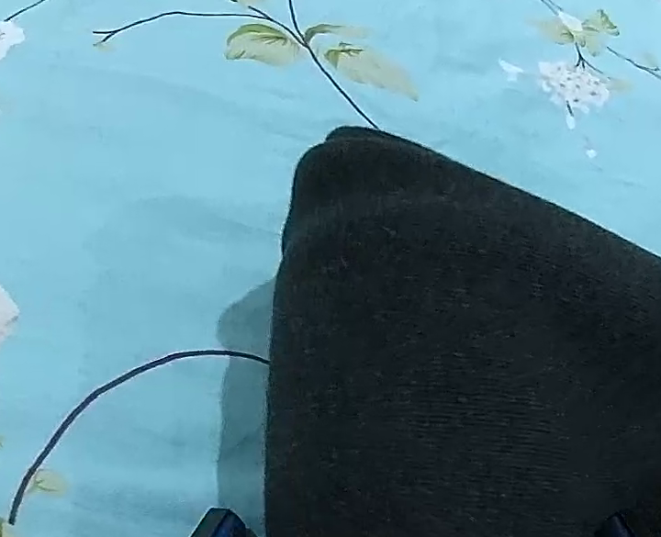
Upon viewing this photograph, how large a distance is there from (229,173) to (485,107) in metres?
0.129

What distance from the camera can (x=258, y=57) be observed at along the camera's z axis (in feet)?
0.708

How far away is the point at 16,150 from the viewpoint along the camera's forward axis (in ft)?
0.529

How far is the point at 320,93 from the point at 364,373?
139 millimetres

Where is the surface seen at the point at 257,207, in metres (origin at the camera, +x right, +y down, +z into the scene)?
(-0.023, -0.019, 0.173)

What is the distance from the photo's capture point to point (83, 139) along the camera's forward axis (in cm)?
17.1

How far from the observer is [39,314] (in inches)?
5.22

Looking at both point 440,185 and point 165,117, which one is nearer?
point 440,185

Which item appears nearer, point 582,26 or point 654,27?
point 582,26

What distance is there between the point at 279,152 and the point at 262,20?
84 mm

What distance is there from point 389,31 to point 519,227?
17.5 cm

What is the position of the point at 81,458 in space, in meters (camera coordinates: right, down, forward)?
(-0.058, 0.040, 0.115)

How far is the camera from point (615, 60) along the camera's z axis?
322mm

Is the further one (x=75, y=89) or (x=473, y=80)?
(x=473, y=80)

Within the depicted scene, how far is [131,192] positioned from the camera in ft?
0.536

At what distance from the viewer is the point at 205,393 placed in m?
0.134

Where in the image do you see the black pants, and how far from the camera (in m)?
(527,485), 0.100 m

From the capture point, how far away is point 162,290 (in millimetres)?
147
